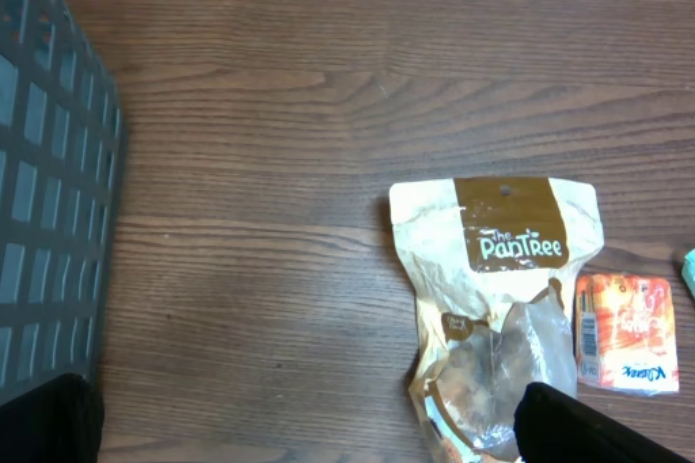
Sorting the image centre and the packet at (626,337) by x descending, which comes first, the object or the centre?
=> the object
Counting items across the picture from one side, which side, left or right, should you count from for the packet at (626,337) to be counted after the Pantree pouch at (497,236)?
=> left
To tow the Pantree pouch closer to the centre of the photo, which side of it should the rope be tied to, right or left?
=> left
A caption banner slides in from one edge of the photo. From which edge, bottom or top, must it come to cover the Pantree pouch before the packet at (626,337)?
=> top
